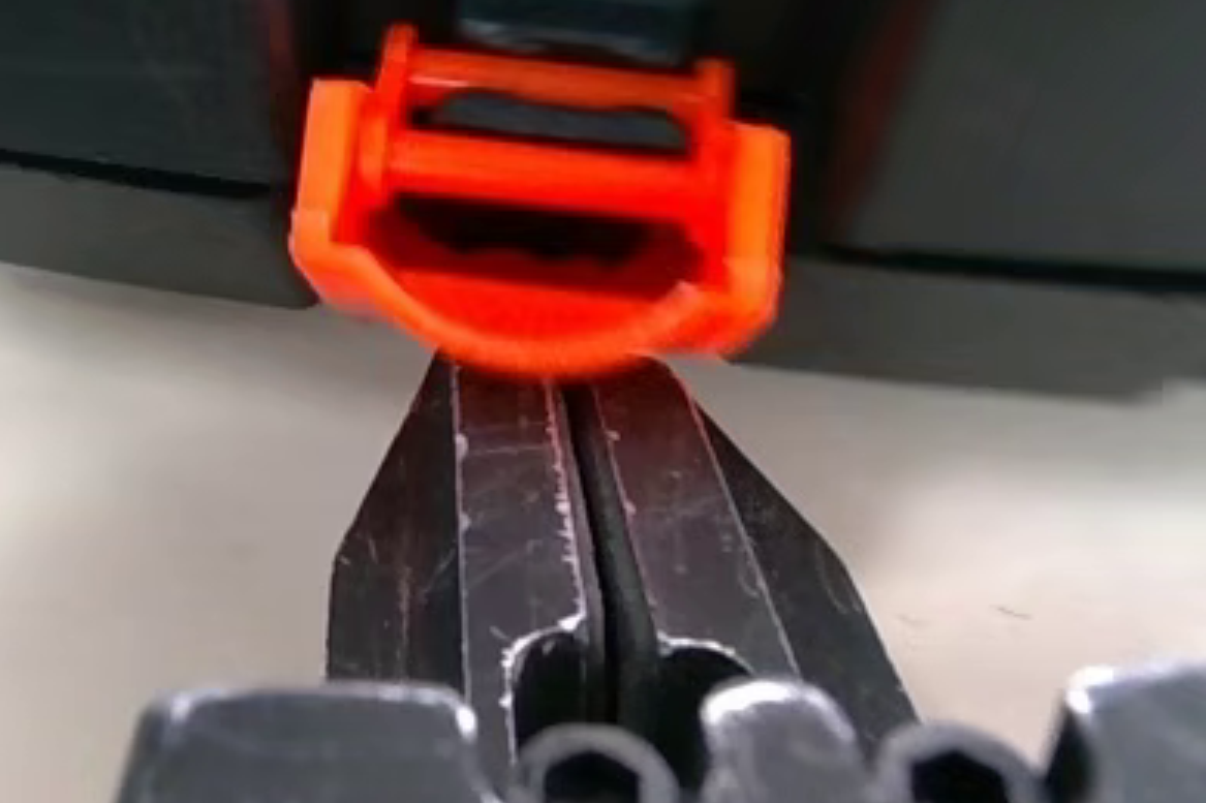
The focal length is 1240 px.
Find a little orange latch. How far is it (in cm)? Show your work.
Location: (537, 203)
Edge pixels: (295, 182), (782, 236)
Apparent size = sqrt((782 - 295)^2 + (236 - 182)^2) = 490 px
True size: about 2.8 cm
Depth = focal length * true size / apparent size = 1240 * 2.8 / 490 = 7.1 cm
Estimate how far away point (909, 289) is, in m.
0.09
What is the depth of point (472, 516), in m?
0.07
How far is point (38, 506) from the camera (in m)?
0.11
